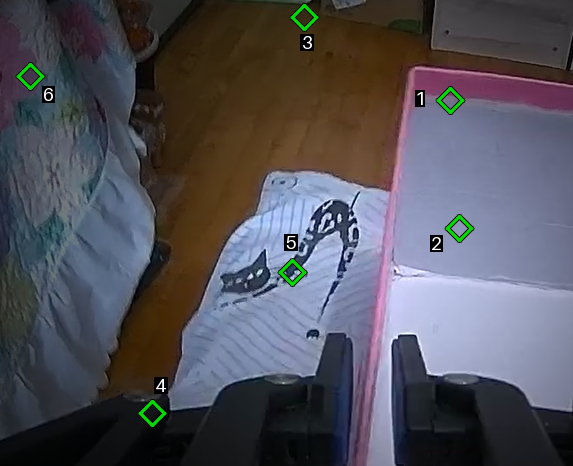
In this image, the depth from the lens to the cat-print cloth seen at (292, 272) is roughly 302 millimeters.
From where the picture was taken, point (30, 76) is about 883 millimeters away.
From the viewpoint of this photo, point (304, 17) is 2166 millimeters away.
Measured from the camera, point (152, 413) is 91 millimeters away.
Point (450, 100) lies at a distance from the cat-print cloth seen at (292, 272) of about 115 millimeters.
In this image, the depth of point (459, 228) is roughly 272 millimeters.
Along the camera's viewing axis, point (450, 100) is 231 millimeters out.
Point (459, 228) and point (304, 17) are 2039 millimeters apart.
